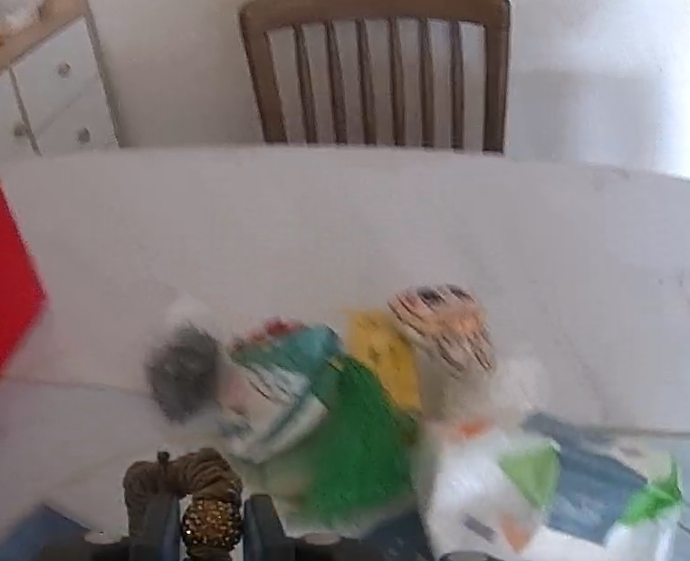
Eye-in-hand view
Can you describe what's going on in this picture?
A pale table holds a blurry jumble of crumpled wrappers, bags and other small items in green, yellow, white, grey and orange. A chair stands behind the table, with part of a white drawer unit at the upper left. A bright red object pokes in at the left edge, and a brown ropy item with a glittery bead-like part is near the bottom.

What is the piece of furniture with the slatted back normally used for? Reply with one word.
Sitting

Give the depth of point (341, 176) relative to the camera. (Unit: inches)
Roughly 21.7 inches

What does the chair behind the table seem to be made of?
Brown wood

